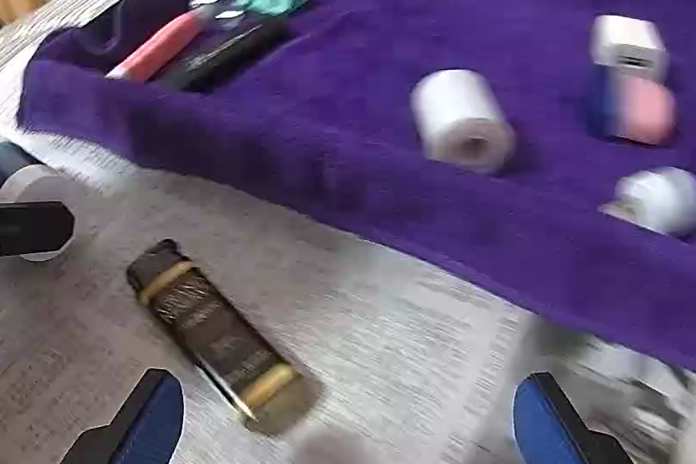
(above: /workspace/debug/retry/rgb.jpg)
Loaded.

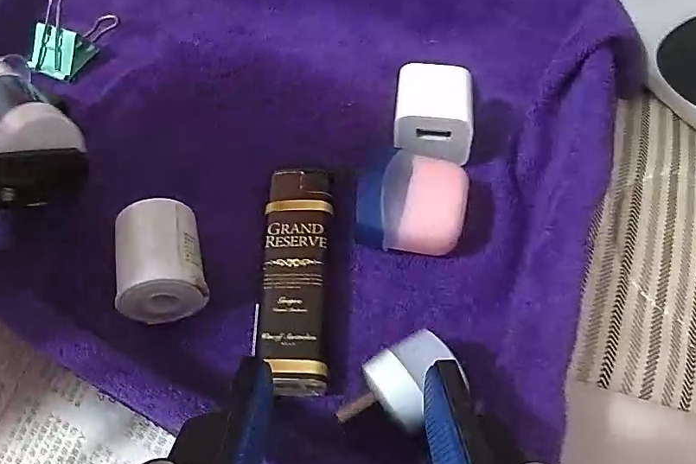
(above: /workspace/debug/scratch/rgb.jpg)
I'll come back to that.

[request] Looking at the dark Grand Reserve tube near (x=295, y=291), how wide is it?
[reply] 20mm
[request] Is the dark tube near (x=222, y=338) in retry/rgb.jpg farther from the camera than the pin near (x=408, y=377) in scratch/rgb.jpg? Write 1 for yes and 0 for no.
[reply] 1
